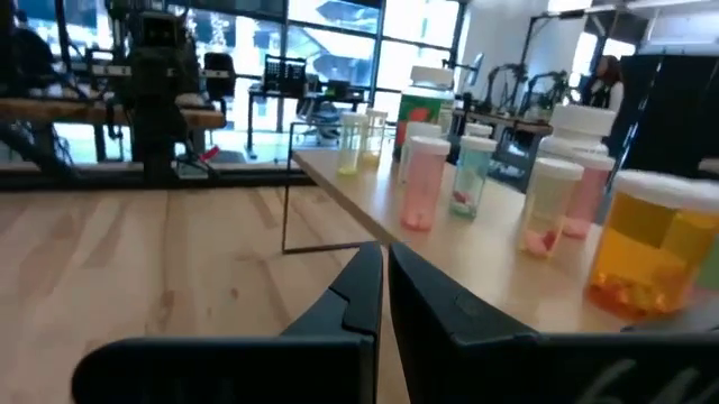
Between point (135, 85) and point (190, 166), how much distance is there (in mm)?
260

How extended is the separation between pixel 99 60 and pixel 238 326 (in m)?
0.399

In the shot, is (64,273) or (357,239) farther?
(357,239)

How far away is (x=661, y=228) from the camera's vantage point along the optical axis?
0.521 ft

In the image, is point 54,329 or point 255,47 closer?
point 54,329

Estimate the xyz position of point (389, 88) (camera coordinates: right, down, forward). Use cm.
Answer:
(40.7, -142.4, 463.0)

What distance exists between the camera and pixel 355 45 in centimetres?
438.5

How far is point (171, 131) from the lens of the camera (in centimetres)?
65.1

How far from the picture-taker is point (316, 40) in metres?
4.228

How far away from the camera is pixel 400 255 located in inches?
3.70

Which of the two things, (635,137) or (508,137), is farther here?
(635,137)

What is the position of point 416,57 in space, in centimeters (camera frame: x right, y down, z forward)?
(74.5, -179.9, 459.5)

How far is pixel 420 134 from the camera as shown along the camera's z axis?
0.333 meters

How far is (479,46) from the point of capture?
14.617 ft

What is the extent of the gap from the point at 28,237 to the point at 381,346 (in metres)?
0.465

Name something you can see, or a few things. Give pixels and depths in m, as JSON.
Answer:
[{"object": "large orange bottle", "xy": [657, 247], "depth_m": 0.162}]

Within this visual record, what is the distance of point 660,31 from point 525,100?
211.0 centimetres

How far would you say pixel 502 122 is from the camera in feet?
10.866
